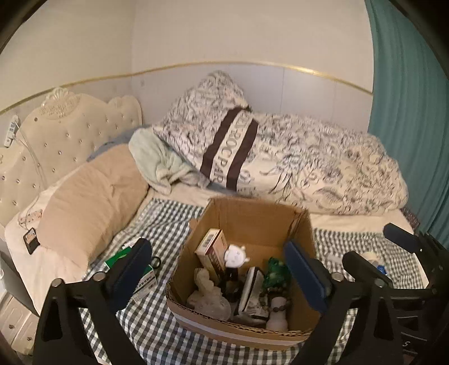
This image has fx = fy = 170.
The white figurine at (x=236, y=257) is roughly 1.9 inches across.
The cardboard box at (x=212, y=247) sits 13.0 inches from the camera.
